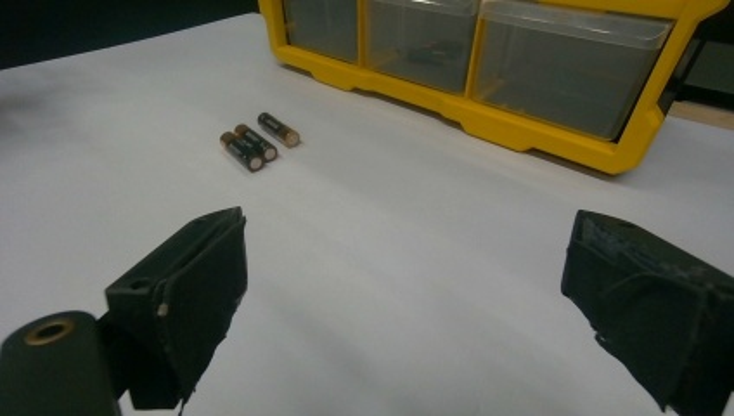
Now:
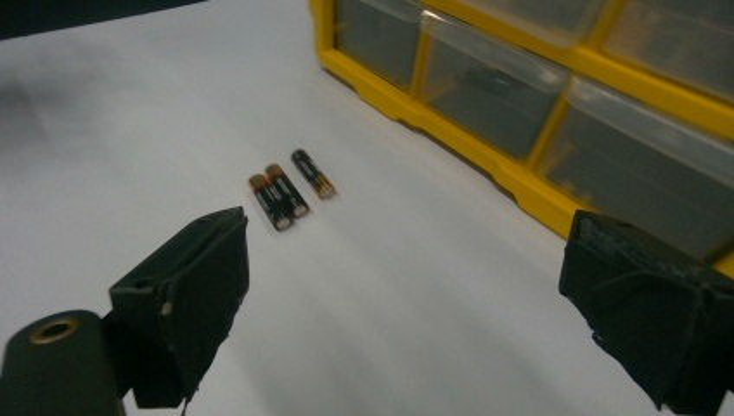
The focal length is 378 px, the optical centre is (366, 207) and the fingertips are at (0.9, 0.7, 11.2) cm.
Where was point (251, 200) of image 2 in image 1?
[224, 155]
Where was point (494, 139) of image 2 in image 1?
[434, 80]
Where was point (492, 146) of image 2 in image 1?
[434, 87]
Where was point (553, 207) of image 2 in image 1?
[493, 120]
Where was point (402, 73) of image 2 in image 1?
[349, 47]
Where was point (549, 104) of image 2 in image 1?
[471, 31]
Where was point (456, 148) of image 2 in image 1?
[404, 98]
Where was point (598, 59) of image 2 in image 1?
out of view
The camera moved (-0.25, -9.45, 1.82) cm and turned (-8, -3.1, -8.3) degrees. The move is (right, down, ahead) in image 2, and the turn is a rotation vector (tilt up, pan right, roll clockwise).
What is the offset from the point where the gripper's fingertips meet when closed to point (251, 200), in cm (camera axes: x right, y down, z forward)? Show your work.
Match in image 1: (224, 155)
Lens distortion: small
Corrected for the turn = (224, 155) rotated by (8, 3.1, 8.3) degrees = (255, 82)
Shift in y = 82 - 200 = -118 px
Pixels from centre = 82 - 207 = -125 px
Depth = (focal length * move down - pixels from centre * move ahead) / shift = (378 * (-9.45) - (-125) * 1.82) / (-118) = (-3572.1 - (-227.5)) / (-118) = -3344.6 / (-118) = 28.3 cm
Right of the camera = (x - centre x) * depth / focal length = (251 - 366) * 28.3 / 378 = -8.6 cm
Down from the camera = (y - centre y) * depth / focal length = (200 - 207) * 28.3 / 378 = -0.5 cm
From the fingertips = (right, down, depth) - fingertips = (-8.6, -0.5, 28.3) - (0.9, 0.7, 11.2) = (-9.5, -1.2, 17.1) cm
Between the fingers? no
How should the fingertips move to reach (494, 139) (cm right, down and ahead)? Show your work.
Match in image 1: (434, 80)
Lens distortion: small
Corrected for the turn = (434, 80) rotated by (8, 3.1, 8.3) degrees = (483, 30)
Shift in y = 30 - 139 = -109 px
Pixels from centre = 30 - 207 = -177 px
Depth = (focal length * move down - pixels from centre * move ahead) / shift = (378 * (-9.45) - (-177) * 1.82) / (-109) = (-3572.1 - (-322.14)) / (-109) = -3249.96 / (-109) = 29.8 cm
Right of the camera = (x - centre x) * depth / focal length = (494 - 366) * 29.8 / 378 = 10.1 cm
Down from the camera = (y - centre y) * depth / focal length = (139 - 207) * 29.8 / 378 = -5.4 cm
From the fingertips = (right, down, depth) - fingertips = (10.1, -5.4, 29.8) - (0.9, 0.7, 11.2) = (9.2, -6.1, 18.6) cm
Between the fingers? no
